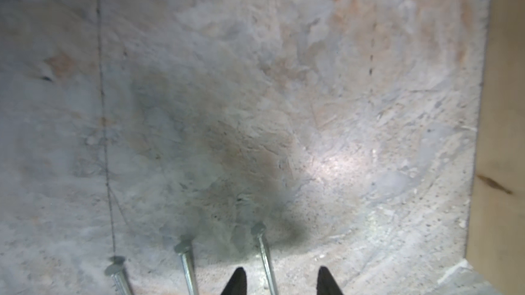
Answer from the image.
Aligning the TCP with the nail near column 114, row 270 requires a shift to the left.
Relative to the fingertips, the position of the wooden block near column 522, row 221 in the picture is higher.
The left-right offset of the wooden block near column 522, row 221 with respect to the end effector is 100 mm to the right.
